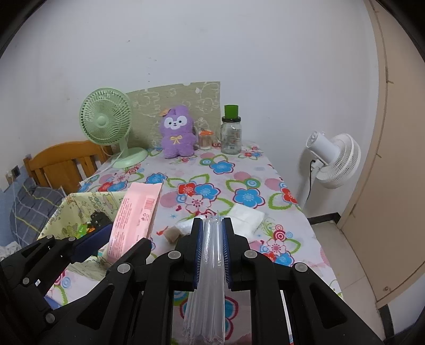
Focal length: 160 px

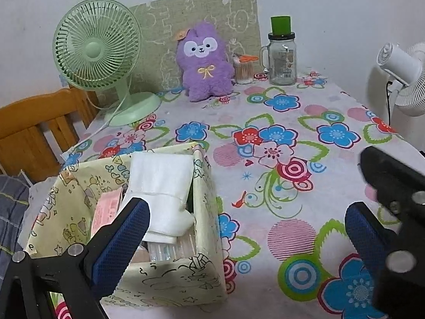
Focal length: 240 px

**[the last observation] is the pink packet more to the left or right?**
Left.

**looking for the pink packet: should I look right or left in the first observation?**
Left.

